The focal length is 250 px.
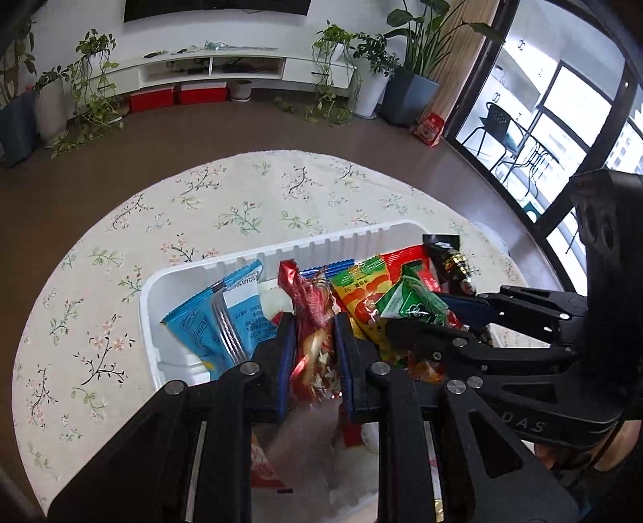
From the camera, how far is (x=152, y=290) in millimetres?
149

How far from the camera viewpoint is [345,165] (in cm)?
35.0

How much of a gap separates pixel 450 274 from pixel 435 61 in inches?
94.82

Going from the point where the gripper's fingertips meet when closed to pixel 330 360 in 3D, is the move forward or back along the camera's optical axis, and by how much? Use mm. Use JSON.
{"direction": "back", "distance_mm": 25}

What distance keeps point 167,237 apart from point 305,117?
165.7cm

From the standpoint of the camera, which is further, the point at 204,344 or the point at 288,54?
the point at 288,54

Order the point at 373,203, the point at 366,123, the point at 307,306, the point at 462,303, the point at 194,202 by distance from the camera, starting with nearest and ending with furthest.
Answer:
the point at 307,306
the point at 462,303
the point at 194,202
the point at 373,203
the point at 366,123

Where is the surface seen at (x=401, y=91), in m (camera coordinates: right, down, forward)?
(0.758, -1.456, 1.722)

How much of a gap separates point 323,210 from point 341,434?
227 millimetres

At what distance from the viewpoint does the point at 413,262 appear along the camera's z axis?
20.3 centimetres

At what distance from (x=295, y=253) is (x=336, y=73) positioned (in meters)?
1.935

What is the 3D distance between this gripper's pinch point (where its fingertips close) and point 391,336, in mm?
50

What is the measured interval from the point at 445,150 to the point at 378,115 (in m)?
0.756

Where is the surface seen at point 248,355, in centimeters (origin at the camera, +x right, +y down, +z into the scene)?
(-3.6, 5.3, 12.5)

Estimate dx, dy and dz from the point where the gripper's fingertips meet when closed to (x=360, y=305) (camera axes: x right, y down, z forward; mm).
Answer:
(32, -2, 39)

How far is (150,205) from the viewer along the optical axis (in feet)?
0.755

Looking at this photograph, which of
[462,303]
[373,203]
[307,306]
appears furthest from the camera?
[373,203]

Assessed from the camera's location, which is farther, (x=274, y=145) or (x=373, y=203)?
(x=274, y=145)

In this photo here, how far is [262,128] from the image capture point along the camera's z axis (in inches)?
52.69

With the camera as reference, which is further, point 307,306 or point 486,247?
point 486,247

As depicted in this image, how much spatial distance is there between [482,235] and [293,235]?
33.1 cm

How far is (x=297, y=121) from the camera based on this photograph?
150.1cm

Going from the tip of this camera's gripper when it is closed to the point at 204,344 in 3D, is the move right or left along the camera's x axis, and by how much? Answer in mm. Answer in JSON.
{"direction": "left", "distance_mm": 68}

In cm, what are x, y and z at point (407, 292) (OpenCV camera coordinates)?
(6.1, 2.2, 15.3)

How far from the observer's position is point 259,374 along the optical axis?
0.073 m

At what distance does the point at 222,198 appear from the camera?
0.844 ft

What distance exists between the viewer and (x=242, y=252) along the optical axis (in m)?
0.185
